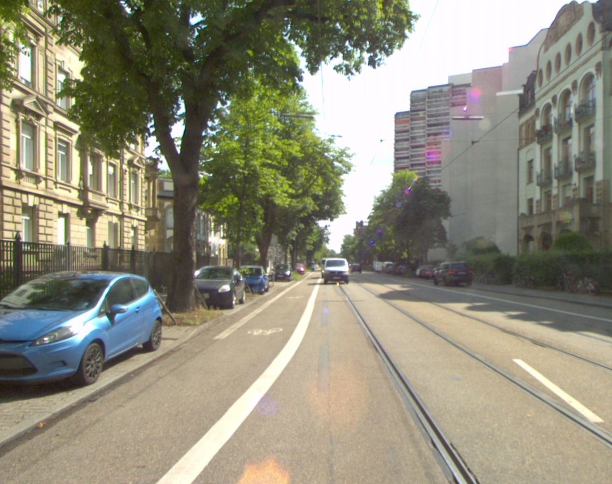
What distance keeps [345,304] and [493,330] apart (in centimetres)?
783

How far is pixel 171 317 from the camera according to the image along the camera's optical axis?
13.0 meters

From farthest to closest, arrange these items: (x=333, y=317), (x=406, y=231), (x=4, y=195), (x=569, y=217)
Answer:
(x=406, y=231) → (x=569, y=217) → (x=4, y=195) → (x=333, y=317)

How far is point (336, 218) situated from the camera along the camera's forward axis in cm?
6688

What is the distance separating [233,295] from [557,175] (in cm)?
2939

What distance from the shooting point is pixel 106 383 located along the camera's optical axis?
7425 millimetres

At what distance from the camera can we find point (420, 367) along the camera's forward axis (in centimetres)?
740

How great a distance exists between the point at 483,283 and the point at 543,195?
10555mm

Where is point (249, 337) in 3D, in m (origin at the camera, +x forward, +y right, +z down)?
(11.43, -1.21, 2.24)

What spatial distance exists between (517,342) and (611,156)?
25787mm

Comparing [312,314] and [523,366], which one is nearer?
[523,366]

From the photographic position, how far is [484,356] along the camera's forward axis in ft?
26.7

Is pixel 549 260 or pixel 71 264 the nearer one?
pixel 71 264

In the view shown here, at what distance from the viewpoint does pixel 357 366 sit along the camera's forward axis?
300 inches

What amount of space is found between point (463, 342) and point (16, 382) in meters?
7.54

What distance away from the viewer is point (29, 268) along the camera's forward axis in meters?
14.2

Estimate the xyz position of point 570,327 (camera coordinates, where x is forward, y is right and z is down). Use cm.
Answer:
(1170, 687, 219)

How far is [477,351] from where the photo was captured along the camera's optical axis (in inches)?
337

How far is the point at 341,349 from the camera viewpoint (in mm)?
9157

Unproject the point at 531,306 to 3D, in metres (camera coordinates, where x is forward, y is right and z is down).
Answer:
(17.38, 8.61, 2.43)

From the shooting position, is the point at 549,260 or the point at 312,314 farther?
the point at 549,260

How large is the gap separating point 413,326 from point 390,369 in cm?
500

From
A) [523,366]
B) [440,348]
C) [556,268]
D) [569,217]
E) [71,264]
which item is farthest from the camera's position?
[569,217]
